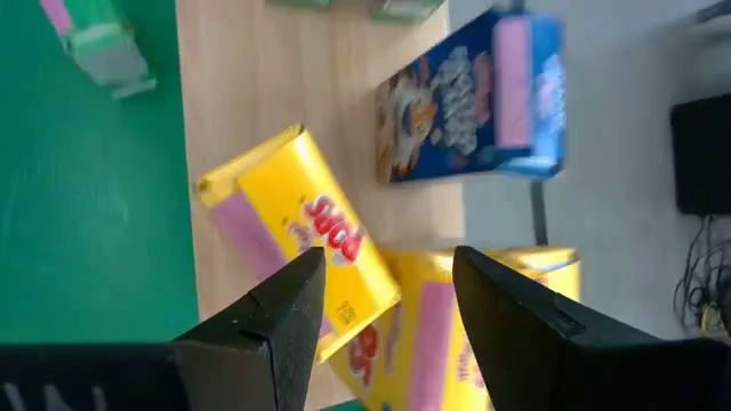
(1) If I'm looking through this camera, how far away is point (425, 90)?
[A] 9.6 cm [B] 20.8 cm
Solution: [B] 20.8 cm
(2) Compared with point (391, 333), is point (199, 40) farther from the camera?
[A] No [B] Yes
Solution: [B] Yes
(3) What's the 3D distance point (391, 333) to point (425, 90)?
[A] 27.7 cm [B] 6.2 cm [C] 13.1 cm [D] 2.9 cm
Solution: [C] 13.1 cm
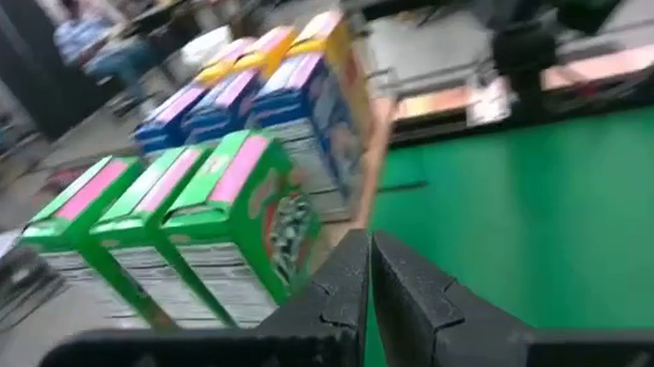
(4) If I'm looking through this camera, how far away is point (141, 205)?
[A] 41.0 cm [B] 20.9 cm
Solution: [B] 20.9 cm
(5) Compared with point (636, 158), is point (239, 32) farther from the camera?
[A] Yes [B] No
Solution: [A] Yes
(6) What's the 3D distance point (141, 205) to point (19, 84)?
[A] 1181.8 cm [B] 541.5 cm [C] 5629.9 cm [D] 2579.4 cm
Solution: [B] 541.5 cm
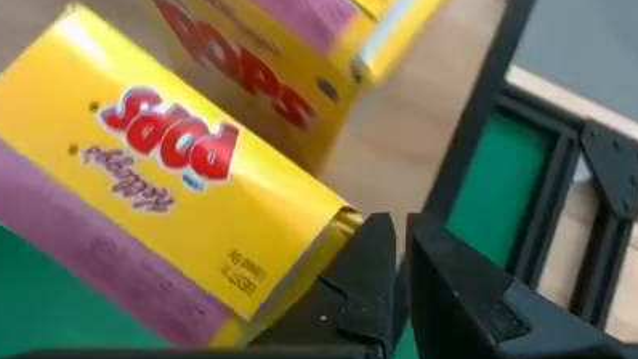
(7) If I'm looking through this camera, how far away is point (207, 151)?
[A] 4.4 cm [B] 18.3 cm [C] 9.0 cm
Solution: [C] 9.0 cm
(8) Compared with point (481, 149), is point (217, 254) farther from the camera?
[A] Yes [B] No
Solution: [B] No
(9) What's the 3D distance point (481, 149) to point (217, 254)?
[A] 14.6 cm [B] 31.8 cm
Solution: [B] 31.8 cm
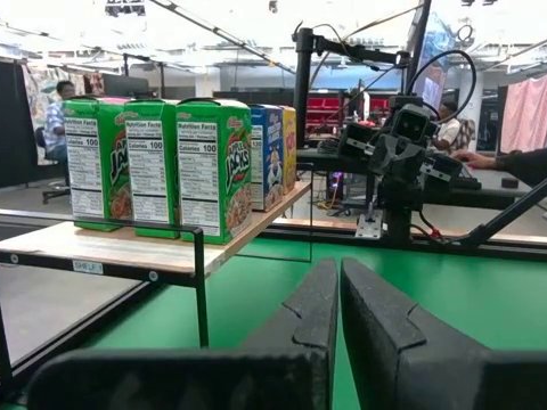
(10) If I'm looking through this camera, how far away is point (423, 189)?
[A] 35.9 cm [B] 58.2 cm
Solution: [B] 58.2 cm
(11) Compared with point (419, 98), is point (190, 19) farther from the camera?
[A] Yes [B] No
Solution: [A] Yes
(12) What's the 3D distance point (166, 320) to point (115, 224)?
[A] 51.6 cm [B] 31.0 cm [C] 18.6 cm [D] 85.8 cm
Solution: [C] 18.6 cm
